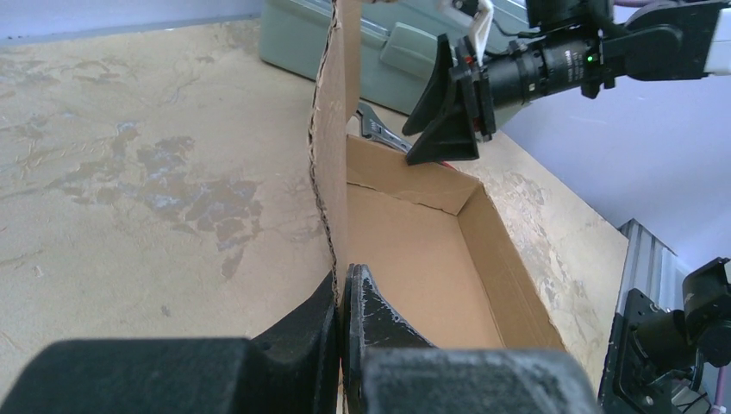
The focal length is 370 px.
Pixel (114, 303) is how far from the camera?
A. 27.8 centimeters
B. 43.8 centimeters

A.

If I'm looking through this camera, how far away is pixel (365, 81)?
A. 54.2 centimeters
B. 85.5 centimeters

A.

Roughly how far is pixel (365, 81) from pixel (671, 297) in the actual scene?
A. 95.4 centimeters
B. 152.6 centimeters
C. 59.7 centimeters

C.

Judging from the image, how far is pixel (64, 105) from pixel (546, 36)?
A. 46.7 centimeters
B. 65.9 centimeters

A.

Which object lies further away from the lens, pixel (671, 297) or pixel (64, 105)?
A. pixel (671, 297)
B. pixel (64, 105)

A.

